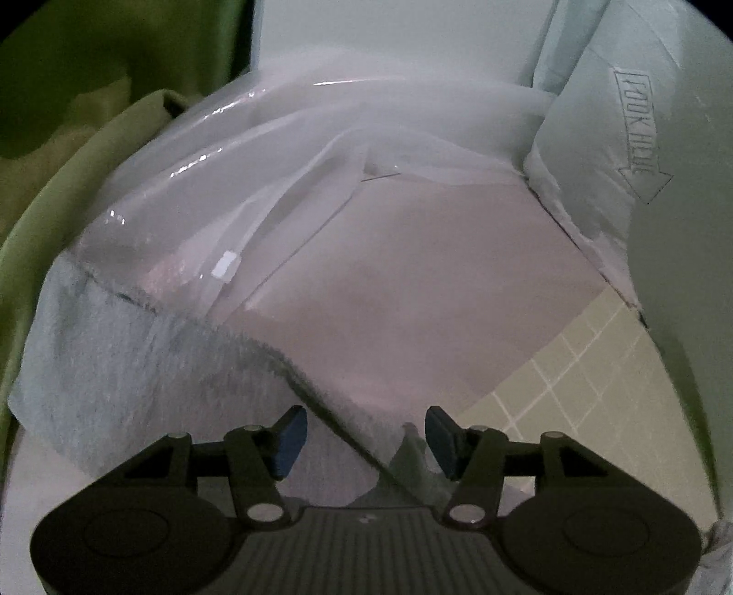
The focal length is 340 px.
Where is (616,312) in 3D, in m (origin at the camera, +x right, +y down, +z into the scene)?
(0.280, -0.024, 0.319)

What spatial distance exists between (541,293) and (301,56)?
0.289 m

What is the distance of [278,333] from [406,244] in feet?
0.426

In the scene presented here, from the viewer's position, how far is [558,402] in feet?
0.831

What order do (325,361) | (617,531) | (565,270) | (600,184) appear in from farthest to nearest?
(565,270)
(600,184)
(325,361)
(617,531)

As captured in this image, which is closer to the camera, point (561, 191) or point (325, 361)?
point (325, 361)

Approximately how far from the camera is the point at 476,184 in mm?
325

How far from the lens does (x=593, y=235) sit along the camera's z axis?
30.0cm

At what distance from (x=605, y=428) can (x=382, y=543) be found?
0.300 m

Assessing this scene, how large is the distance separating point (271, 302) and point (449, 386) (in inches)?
5.34

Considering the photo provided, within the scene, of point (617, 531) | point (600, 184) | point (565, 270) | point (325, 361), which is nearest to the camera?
point (617, 531)

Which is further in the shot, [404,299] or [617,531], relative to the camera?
[404,299]

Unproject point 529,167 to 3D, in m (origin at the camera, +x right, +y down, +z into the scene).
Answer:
(0.179, -0.184, 0.322)

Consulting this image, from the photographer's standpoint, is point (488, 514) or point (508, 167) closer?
point (488, 514)

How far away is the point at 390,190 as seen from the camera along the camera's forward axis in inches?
11.53

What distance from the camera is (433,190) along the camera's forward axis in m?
0.308

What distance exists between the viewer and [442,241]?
29.0 cm

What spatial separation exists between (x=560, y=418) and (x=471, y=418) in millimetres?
89

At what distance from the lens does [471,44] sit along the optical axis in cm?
22.3

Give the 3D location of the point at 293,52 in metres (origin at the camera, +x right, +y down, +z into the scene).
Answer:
(-0.053, -0.202, 0.184)

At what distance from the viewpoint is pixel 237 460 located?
8.0 centimetres

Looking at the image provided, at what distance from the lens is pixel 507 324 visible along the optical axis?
272mm

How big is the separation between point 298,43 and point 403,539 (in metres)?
0.278
